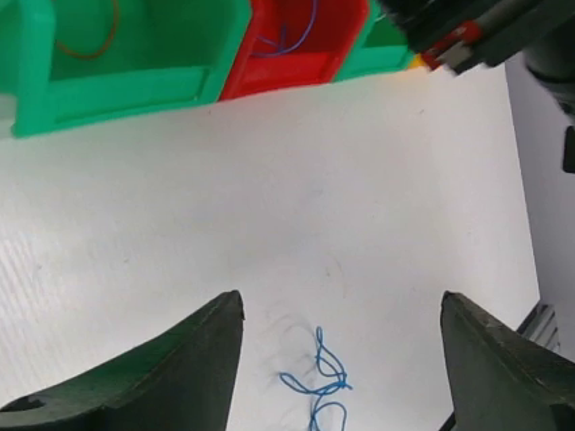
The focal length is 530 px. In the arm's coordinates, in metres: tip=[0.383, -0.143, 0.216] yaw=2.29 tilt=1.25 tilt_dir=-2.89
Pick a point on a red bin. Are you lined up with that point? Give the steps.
Red bin: at (284, 10)
Going straight down, the gripper lands at: (27, 306)
Offset right in the picture ≈ 0.160 m
Offset up in the picture ≈ 0.227 m
Picture right, in the arm's axes = (cos(yaw), sin(yaw)) = (cos(2.29), sin(2.29)) = (-0.659, 0.752)
Picture up, in the arm's axes = (-sin(yaw), cos(yaw)) = (-0.752, -0.659)
Move = offset right · picture right + offset up · picture up = 0.160 · (-0.659, 0.752) + 0.227 · (-0.752, -0.659) = (-0.276, -0.029) m
Target = tip + move = (0.383, -0.143) + (-0.276, -0.029) = (0.107, -0.172) m
Length of the move = √((-0.276)² + (-0.029)²) = 0.278 m
Lined up (within 0.02 m)? 0.278 ≥ 0.02, so no
